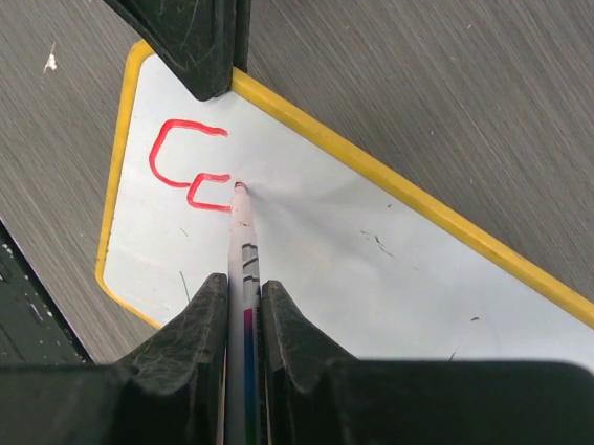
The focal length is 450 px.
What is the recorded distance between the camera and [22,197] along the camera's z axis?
0.324m

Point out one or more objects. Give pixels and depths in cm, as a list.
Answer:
- marker [242,234]: 15.3 cm
- whiteboard [361,249]: 18.4 cm

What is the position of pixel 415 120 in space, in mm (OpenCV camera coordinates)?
(84, -73, 335)

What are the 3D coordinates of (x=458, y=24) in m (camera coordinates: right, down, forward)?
(0.113, -0.140, 0.334)

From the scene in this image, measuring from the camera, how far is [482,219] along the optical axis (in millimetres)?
340

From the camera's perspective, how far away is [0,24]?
0.319 meters

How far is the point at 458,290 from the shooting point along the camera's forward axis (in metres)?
0.180

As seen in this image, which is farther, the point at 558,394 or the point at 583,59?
the point at 583,59

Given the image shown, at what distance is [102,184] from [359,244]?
22.6cm

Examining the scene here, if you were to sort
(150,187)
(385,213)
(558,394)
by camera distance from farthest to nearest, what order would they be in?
(150,187)
(385,213)
(558,394)

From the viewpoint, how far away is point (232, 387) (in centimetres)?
10.5

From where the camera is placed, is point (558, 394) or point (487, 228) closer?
point (558, 394)

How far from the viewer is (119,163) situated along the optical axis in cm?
20.7

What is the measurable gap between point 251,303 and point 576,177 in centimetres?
30.5

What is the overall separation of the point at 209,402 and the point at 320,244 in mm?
118

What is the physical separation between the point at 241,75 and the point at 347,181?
0.052 metres

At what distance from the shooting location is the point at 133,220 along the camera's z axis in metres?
0.231

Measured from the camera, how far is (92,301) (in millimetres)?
329
